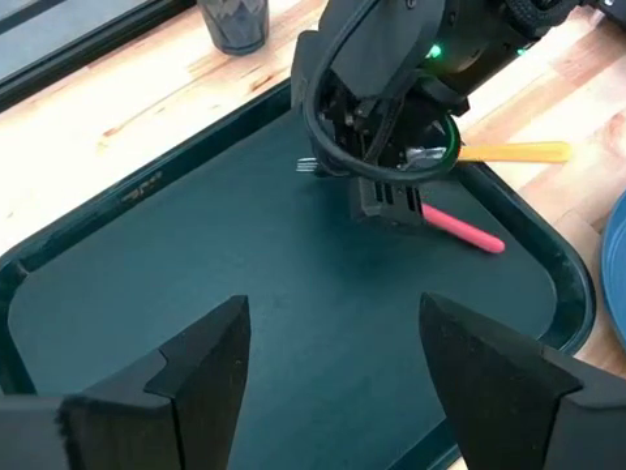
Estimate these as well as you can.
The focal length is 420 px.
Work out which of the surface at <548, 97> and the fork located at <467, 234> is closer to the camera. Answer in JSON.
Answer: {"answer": "fork located at <467, 234>"}
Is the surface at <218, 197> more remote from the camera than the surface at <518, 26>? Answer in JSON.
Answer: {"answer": true}
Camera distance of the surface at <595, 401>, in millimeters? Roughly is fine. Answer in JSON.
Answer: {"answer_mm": 57}
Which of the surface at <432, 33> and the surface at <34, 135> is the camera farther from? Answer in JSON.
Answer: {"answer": "surface at <34, 135>"}
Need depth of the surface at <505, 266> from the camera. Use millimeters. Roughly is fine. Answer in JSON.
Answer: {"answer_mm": 382}
